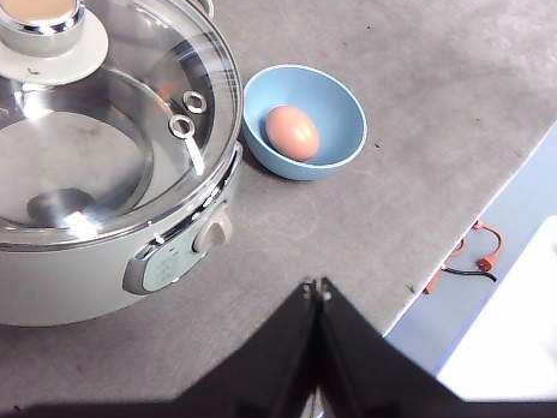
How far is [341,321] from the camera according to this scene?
0.344 ft

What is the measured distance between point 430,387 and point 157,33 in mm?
379

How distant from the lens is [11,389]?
1.253ft

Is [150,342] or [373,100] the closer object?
[150,342]

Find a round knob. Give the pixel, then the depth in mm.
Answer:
(37, 9), 295 mm

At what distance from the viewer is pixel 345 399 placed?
0.287 feet

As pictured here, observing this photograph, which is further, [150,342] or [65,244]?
[150,342]

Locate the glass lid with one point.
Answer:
(103, 155)

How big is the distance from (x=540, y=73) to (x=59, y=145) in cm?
61.3

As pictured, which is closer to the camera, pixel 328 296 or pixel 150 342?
pixel 328 296

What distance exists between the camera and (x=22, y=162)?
0.349 m

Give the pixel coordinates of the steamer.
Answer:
(69,257)

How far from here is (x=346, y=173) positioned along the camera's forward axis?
0.540m

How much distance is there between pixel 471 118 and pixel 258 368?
59.9 cm

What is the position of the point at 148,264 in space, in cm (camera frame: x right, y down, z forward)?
(-7.9, 3.4, 33.9)

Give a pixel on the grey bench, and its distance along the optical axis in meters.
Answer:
[427, 29], 0.690 meters

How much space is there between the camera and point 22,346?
1.301 ft

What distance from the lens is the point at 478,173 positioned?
23.00 inches

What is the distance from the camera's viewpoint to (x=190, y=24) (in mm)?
402

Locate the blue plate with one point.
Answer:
(331, 95)

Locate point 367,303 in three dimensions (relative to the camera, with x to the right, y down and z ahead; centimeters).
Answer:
(7.8, 8.2, 47.5)

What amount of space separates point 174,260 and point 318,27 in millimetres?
393

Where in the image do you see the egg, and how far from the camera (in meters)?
(293,132), 0.496 meters
